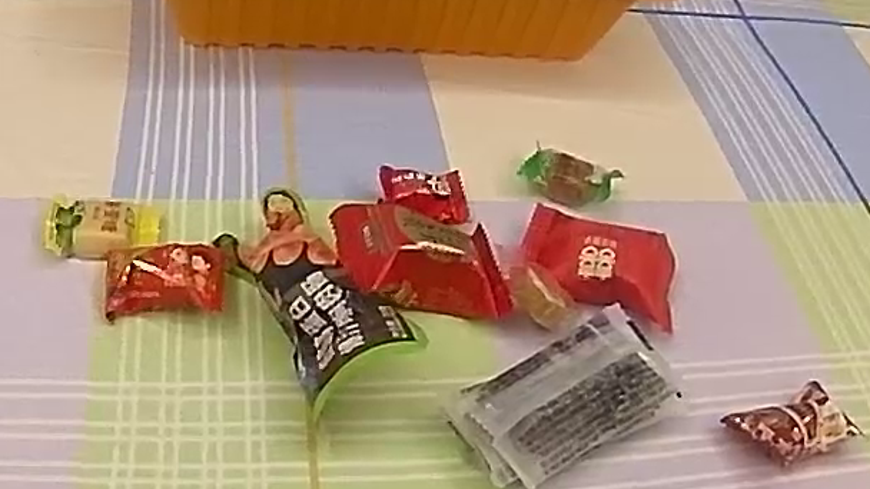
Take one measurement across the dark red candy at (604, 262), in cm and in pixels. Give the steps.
Real span ≈ 6.2 cm
Opposite edges: (525, 235), (670, 284)
Span in the image = √((670 − 525)² + (284 − 235)²) = 153 px
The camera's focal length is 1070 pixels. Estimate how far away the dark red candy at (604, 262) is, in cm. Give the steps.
Distance = focal length × real span / span in the image = 1070 × 6.2 / 153 = 43.4 cm
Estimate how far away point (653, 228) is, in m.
0.46
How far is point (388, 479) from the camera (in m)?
0.35
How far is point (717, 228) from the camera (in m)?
0.46
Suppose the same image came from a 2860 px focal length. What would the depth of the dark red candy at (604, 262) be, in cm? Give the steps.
Distance = focal length × real span / span in the image = 2860 × 6.2 / 153 = 115.9 cm
